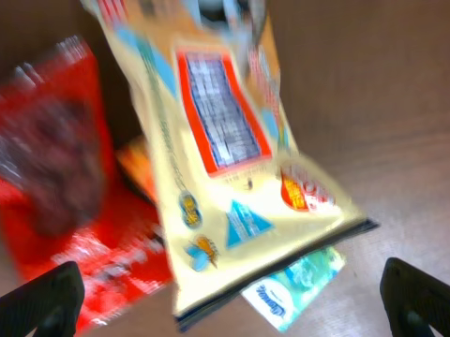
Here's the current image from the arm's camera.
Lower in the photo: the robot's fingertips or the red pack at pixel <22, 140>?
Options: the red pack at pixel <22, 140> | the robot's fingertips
the robot's fingertips
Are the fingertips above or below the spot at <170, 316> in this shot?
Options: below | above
above
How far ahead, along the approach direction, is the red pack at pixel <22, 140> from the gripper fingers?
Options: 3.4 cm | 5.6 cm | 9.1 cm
9.1 cm
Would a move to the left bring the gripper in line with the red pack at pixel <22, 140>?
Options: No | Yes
Yes
